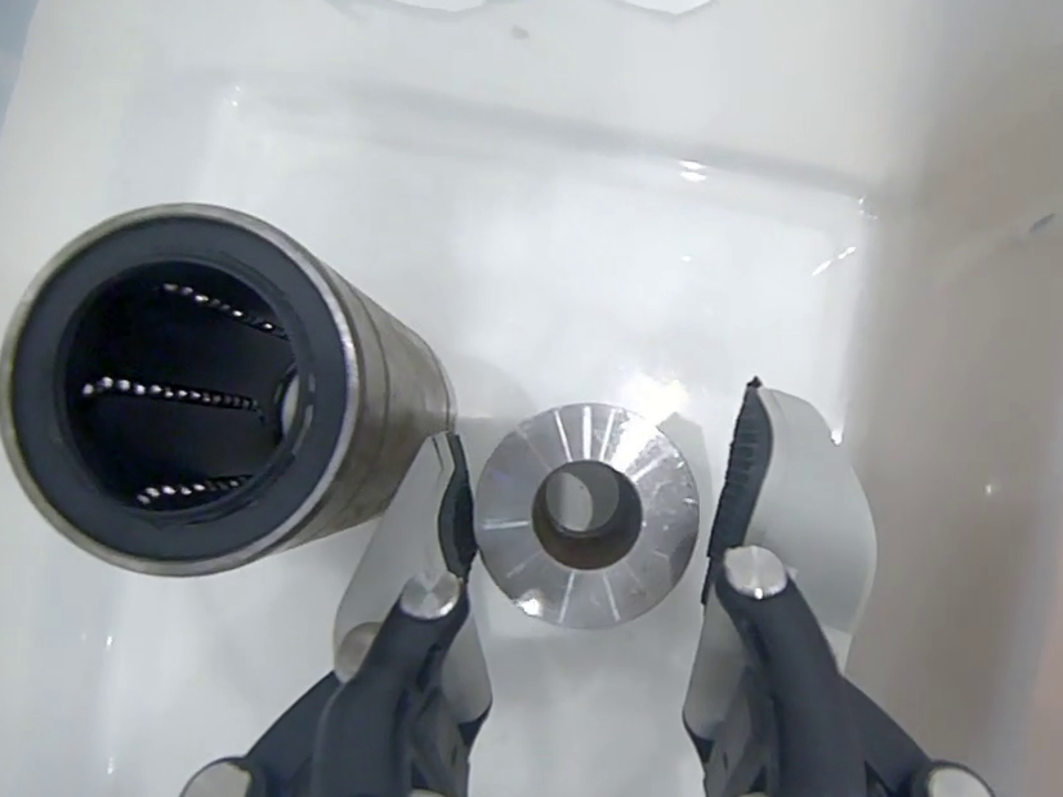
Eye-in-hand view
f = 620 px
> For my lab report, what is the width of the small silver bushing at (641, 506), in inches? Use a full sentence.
The true width of the small silver bushing at (641, 506) is 1.5in.
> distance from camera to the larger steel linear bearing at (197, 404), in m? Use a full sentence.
The larger steel linear bearing at (197, 404) has a depth from the camera of 0.110m.
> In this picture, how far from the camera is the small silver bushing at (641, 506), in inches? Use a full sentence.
Relative to the camera, the small silver bushing at (641, 506) sits at a depth of 4.0in.
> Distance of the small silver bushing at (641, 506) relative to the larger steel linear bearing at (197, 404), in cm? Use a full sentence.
The distance from the larger steel linear bearing at (197, 404) to the small silver bushing at (641, 506) is 8.2cm.
